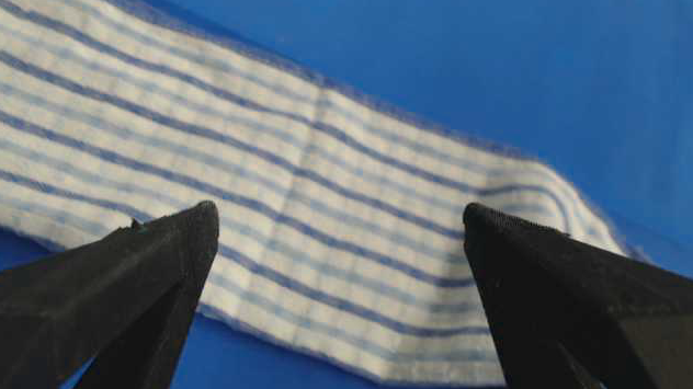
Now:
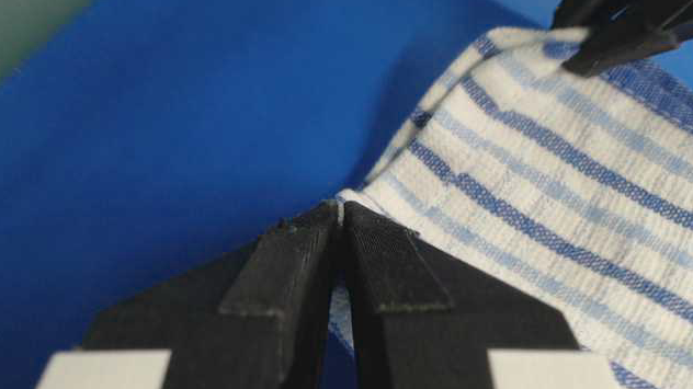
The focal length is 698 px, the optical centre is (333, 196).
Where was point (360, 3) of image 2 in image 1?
out of view
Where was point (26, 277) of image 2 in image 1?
out of view
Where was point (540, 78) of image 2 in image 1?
out of view
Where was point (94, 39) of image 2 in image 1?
out of view
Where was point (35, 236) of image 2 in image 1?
out of view
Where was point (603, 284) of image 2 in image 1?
[75, 101]
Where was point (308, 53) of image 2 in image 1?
out of view
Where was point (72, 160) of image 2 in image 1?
out of view
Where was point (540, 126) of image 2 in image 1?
[38, 14]
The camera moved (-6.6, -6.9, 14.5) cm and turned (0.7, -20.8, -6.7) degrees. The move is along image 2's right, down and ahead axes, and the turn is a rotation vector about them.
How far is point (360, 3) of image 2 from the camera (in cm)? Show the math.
Match in image 1: out of view, so can't triangulate
Depth ≈ 23.4 cm
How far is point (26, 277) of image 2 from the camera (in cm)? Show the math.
Match in image 1: out of view, so can't triangulate
Depth ≈ 18.9 cm
